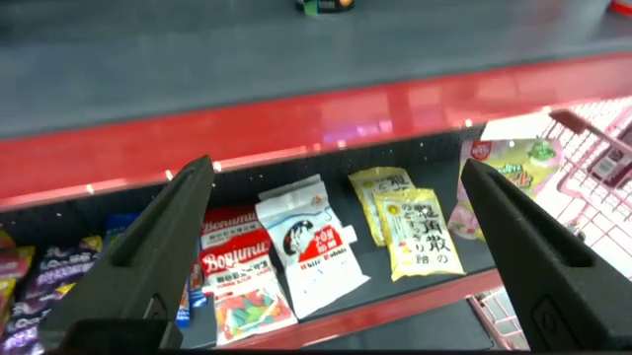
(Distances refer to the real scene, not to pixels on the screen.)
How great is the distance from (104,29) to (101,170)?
0.659 ft

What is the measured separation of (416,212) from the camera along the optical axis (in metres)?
0.637

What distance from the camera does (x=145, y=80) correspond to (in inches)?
9.27

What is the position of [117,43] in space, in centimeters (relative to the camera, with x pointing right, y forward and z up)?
(-17.9, 29.0, 12.8)

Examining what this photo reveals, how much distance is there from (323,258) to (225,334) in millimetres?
195

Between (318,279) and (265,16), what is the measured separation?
400 millimetres

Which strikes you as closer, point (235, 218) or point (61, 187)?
point (61, 187)

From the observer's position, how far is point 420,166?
2.517 feet

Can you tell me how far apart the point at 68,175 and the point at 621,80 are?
0.423 metres

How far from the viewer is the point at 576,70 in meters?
0.256

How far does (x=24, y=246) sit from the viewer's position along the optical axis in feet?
2.008

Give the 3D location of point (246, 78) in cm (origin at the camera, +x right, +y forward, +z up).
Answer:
(-4.9, 23.2, 7.7)

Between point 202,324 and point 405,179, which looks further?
point 405,179

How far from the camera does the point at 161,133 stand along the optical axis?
0.205 meters

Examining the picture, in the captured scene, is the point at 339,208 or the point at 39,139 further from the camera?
the point at 339,208

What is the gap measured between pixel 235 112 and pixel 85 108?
0.097 meters

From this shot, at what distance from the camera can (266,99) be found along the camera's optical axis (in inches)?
8.46

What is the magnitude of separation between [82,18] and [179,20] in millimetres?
111

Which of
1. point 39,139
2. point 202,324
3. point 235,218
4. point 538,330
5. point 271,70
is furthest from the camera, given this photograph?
point 235,218

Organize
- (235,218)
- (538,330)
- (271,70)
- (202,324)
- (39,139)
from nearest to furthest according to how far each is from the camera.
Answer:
1. (538,330)
2. (39,139)
3. (271,70)
4. (202,324)
5. (235,218)

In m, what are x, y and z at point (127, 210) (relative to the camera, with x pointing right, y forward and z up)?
(-0.362, 0.623, -0.050)

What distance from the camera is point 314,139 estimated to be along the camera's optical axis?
227mm

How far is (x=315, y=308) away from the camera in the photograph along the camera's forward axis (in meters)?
0.532
